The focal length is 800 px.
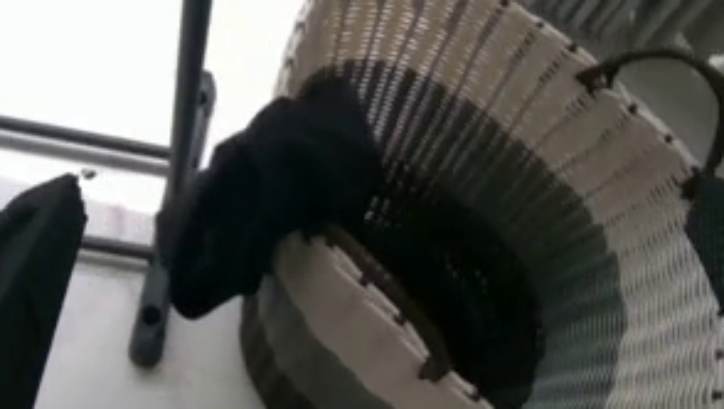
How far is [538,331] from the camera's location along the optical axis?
95.3cm

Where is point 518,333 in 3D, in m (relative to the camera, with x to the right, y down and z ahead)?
(0.188, 0.156, 0.971)

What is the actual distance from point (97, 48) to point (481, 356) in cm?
67.4

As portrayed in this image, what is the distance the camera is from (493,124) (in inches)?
33.28

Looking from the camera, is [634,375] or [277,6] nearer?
[634,375]

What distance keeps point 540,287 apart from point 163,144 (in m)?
0.53

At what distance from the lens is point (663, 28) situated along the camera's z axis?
1.32 meters

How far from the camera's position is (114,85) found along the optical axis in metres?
1.10

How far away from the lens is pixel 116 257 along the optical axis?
3.336 feet

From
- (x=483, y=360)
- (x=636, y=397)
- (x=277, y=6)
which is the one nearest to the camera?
(x=636, y=397)

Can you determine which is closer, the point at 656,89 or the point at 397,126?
the point at 397,126

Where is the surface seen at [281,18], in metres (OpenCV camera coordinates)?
(-0.124, -0.287, 1.233)

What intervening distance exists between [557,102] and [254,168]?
0.36 m

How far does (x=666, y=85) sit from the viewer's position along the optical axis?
1399 mm

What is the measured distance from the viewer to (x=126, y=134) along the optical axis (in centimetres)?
108.1

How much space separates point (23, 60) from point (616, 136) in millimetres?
781

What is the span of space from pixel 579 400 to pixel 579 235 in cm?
17.6

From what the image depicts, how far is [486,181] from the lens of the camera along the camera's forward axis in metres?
0.90

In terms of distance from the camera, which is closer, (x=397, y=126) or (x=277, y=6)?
(x=397, y=126)

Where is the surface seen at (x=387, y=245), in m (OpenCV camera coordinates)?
(0.031, 0.051, 0.998)

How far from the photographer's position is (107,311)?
0.99m

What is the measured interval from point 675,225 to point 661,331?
0.325ft

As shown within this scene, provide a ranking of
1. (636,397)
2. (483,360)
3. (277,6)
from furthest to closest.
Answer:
(277,6) > (483,360) > (636,397)
